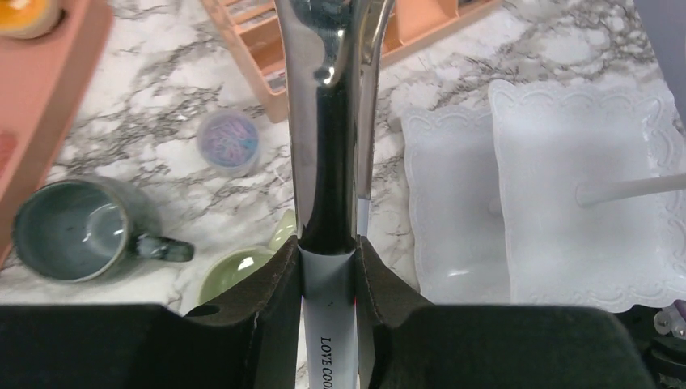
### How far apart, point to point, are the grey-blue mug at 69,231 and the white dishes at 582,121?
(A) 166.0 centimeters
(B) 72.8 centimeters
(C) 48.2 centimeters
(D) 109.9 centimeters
(C) 48.2 centimeters

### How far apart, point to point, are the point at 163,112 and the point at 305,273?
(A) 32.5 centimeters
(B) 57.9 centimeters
(A) 32.5 centimeters

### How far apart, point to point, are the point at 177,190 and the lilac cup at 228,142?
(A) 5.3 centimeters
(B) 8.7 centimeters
(B) 8.7 centimeters

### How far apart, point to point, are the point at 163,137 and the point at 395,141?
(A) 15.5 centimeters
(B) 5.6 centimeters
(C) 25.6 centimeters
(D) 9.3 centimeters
(C) 25.6 centimeters

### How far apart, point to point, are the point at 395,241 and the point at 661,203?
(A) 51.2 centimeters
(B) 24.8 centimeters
(B) 24.8 centimeters

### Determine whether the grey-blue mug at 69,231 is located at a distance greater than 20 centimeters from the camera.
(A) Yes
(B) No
(A) Yes

